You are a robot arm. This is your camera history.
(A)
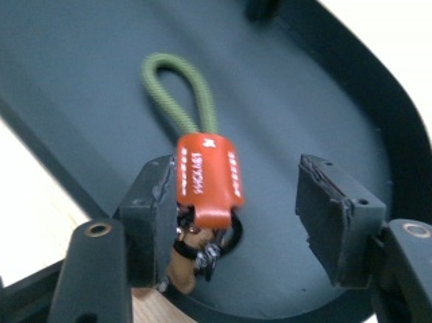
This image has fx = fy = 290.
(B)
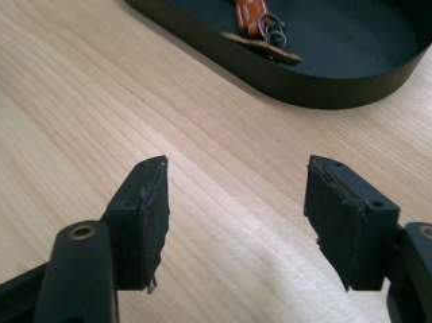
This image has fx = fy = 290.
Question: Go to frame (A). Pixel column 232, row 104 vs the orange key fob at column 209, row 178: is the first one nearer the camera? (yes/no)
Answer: No

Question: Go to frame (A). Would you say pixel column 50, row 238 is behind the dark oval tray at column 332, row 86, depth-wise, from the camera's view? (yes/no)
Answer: No

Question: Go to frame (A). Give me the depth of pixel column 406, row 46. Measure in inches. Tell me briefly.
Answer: 7.5 inches, roughly.

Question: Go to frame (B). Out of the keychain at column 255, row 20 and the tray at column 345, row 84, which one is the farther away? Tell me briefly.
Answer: That would be the keychain.

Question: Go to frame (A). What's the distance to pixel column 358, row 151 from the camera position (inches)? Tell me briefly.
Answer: Close to 6.6 inches.

